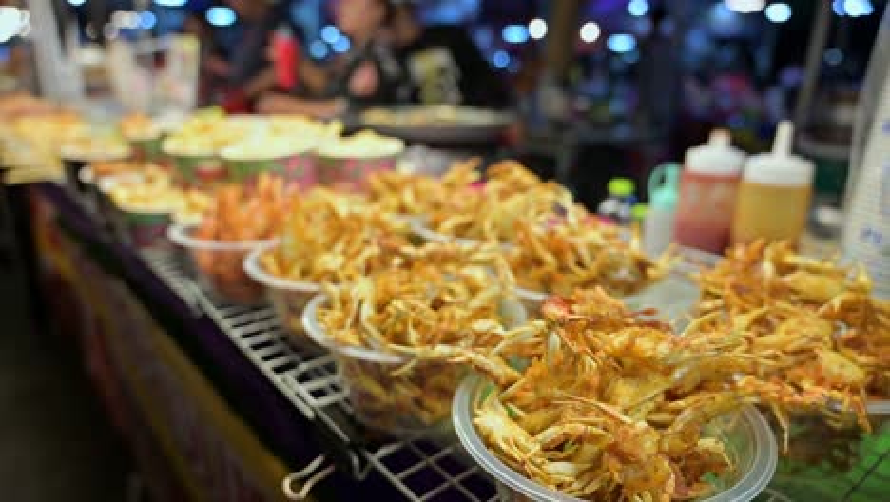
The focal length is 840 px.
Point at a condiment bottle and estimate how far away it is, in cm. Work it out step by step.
Position in the image: (774, 193)
Endpoints: (759, 238), (793, 126)
Apparent span = sqrt((793 - 759)^2 + (238 - 126)^2) = 117 px
Actual span: about 15.0 cm
Distance from the camera = focal length * actual span / apparent span = 840 * 15.0 / 117 = 107.7 cm
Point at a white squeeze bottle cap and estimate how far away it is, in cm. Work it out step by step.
Position in the image: (780, 162)
Endpoints: (750, 181), (799, 156)
Apparent span = sqrt((799 - 750)^2 + (181 - 156)^2) = 55 px
Actual span: about 7.0 cm
Distance from the camera = focal length * actual span / apparent span = 840 * 7.0 / 55 = 106.9 cm
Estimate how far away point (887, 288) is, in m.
0.960
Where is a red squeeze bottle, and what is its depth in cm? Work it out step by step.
Position in the image: (708, 194)
Endpoints: (698, 248), (721, 130)
Apparent span = sqrt((721 - 698)^2 + (248 - 130)^2) = 120 px
Actual span: about 16.4 cm
Distance from the camera = focal length * actual span / apparent span = 840 * 16.4 / 120 = 114.8 cm
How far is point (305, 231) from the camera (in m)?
1.025
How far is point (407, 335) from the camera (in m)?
0.812
